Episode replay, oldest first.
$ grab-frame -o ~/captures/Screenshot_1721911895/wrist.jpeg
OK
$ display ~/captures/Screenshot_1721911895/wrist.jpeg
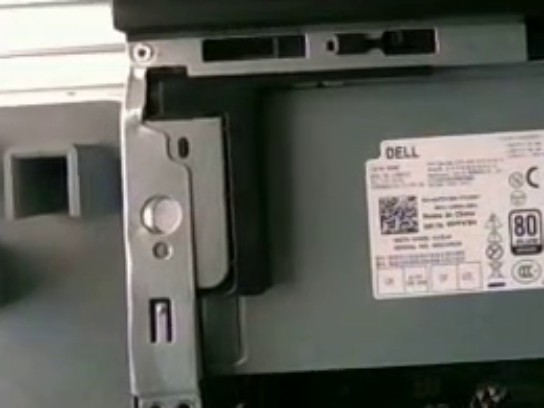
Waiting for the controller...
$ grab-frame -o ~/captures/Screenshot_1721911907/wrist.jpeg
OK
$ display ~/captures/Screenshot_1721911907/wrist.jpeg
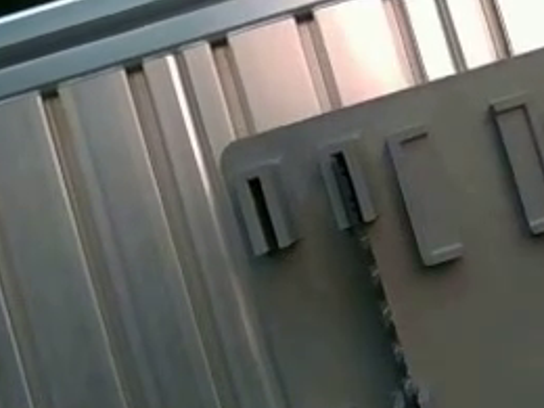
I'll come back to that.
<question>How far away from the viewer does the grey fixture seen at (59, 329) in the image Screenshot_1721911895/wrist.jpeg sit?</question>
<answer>Roughly 398 millimetres</answer>
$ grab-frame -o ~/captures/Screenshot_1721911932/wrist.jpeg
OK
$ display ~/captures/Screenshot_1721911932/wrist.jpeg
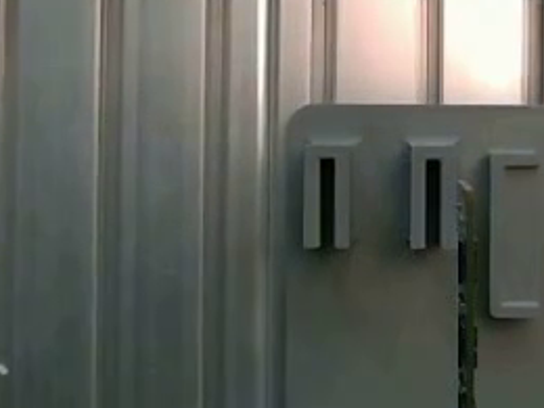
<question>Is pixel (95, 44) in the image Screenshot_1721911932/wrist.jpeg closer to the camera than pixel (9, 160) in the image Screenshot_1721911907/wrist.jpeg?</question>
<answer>Yes</answer>
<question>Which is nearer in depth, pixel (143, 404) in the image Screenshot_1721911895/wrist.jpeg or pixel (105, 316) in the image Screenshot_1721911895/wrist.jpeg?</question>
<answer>Pixel (143, 404) in the image Screenshot_1721911895/wrist.jpeg</answer>
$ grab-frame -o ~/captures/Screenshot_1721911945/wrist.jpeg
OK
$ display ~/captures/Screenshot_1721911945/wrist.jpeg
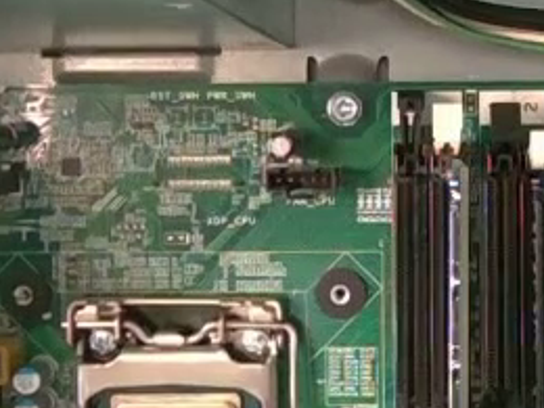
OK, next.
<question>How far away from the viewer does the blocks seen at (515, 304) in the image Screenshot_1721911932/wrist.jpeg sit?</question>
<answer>Roughly 288 millimetres</answer>
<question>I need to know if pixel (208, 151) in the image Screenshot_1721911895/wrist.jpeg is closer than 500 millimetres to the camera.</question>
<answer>Yes</answer>
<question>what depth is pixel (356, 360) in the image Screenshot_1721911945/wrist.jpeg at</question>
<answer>Roughly 197 millimetres</answer>
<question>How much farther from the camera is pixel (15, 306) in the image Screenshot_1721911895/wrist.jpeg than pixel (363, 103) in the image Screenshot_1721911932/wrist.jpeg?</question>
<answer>99 millimetres</answer>
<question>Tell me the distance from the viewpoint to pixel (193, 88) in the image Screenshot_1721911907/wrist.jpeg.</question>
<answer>Roughly 377 millimetres</answer>
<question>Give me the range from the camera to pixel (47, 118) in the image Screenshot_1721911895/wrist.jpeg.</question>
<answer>Roughly 394 millimetres</answer>
